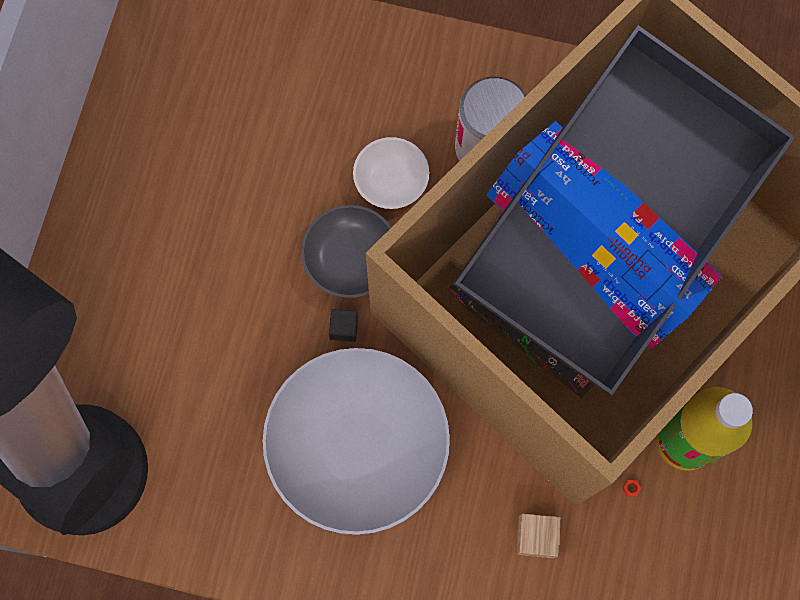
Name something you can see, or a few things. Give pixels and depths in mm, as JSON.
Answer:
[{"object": "bottle", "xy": [706, 429], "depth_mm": 1104}]

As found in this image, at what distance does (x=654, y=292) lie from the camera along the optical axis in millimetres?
1071

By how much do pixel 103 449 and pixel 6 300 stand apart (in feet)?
1.236

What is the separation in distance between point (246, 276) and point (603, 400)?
1.346 ft

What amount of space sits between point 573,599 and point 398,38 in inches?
25.88

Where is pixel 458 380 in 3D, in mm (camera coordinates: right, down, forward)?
(59, 82, 1204)

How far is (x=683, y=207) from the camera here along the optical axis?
1115mm

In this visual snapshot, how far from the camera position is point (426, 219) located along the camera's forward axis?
1.114 metres

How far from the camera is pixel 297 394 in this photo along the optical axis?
4.034 feet

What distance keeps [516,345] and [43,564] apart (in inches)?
40.49

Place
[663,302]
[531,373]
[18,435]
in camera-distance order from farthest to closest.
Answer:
[531,373] → [663,302] → [18,435]

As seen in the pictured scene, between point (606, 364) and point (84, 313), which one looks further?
point (84, 313)

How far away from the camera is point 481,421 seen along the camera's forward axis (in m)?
1.261

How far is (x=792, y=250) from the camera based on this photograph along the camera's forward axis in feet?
4.293

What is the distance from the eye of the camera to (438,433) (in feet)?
3.976

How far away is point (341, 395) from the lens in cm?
125.6

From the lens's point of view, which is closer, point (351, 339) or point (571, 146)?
point (571, 146)

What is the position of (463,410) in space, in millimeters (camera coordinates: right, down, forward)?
(68, 118, 1264)
